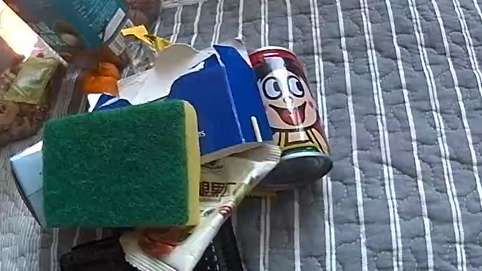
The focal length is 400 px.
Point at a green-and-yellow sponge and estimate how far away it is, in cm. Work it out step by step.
Location: (115, 168)
Edge pixels: (119, 108), (122, 227)
Size in the image = √((122 − 119)² + (227 − 108)²) = 119 px
Physical size ≈ 5.8 cm
Distance = focal length × physical size / size in the image = 400 × 5.8 / 119 = 19.5 cm
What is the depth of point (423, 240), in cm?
23.6
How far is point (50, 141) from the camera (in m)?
0.19
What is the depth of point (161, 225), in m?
0.18
